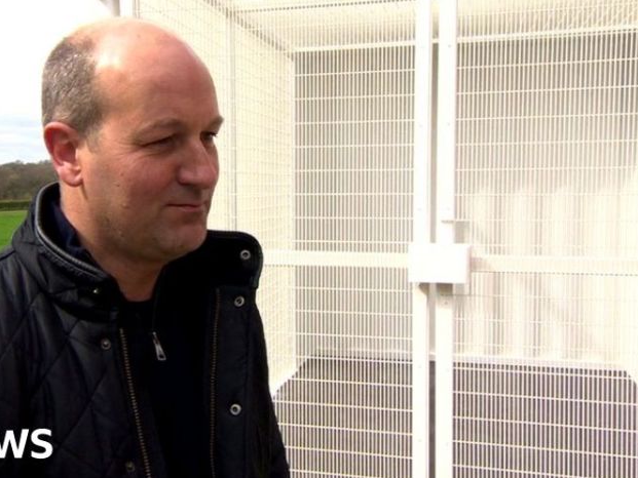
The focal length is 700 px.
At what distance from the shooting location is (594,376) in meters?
3.11

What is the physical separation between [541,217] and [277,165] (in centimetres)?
129

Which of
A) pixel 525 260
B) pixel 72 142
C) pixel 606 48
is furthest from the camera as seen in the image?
pixel 606 48

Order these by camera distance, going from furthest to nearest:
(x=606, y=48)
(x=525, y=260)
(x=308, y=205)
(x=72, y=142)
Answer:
1. (x=308, y=205)
2. (x=606, y=48)
3. (x=525, y=260)
4. (x=72, y=142)

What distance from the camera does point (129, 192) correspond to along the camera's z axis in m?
0.97

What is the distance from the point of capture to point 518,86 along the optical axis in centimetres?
303

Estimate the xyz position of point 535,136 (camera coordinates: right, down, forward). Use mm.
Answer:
(928, -441, 3111)

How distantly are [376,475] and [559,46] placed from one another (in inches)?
83.4

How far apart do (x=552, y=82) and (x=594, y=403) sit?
1.41m

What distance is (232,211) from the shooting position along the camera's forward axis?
3193 mm

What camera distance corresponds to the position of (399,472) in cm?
351

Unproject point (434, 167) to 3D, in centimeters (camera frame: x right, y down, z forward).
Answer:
(57, -36, 355)

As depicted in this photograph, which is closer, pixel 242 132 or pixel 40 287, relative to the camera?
pixel 40 287

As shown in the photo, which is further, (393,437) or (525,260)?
(393,437)

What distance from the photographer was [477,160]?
3434 mm

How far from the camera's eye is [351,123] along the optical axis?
352cm

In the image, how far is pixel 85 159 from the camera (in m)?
0.98

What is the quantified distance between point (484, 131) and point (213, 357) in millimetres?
2384

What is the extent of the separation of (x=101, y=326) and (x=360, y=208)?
262 centimetres

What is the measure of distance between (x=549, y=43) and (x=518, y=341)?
1278 mm

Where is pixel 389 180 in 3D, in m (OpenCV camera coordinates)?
(0.36, -0.31, 3.69)

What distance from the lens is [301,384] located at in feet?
11.2
